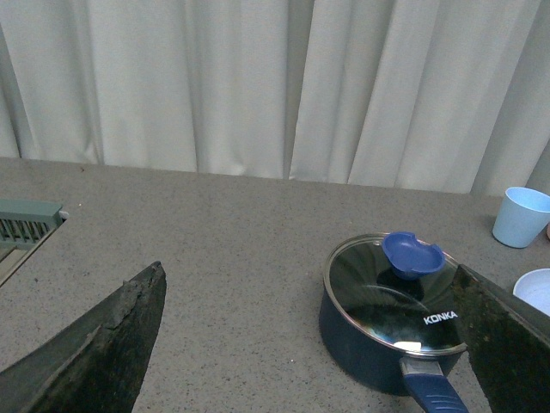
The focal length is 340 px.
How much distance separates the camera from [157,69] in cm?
61.8

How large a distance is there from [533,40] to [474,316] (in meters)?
0.714

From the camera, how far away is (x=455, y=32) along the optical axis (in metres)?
0.564

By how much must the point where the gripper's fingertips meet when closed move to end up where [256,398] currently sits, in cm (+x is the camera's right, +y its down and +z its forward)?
(-2.8, 16.8, 23.9)

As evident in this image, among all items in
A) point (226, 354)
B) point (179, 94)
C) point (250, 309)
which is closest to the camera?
point (226, 354)

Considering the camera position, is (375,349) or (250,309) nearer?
(375,349)

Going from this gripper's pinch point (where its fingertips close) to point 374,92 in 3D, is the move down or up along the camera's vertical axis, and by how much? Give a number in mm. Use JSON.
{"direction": "up", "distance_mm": 229}

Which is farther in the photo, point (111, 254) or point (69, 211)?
point (69, 211)

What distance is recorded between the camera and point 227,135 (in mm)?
689

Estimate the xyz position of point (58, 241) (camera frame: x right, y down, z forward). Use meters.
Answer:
(-0.332, 0.045, 0.524)

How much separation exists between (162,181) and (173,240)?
0.631 ft

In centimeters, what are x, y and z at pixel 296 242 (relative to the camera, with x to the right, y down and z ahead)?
(3.6, 4.9, 55.7)

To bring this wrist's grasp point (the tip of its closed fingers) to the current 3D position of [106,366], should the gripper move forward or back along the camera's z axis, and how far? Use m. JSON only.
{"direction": "back", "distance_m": 0.032}

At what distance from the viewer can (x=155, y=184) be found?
675 mm

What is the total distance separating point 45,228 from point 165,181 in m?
0.221

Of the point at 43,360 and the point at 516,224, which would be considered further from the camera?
the point at 516,224

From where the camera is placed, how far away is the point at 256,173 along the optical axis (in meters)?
0.723

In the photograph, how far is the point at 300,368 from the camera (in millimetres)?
372

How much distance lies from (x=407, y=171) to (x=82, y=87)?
2.217ft

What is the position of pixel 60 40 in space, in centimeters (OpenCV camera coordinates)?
(-38.3, -30.6, 60.8)

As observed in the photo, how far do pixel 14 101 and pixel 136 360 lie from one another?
0.819 metres

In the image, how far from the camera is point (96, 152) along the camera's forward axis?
2.418 feet

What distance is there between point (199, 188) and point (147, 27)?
29.3 cm

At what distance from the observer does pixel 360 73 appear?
0.609m

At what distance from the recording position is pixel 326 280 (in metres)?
0.364

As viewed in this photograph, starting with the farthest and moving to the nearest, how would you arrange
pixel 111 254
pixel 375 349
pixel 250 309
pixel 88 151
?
pixel 88 151 > pixel 111 254 > pixel 250 309 > pixel 375 349

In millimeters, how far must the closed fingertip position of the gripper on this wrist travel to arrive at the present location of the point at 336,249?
311
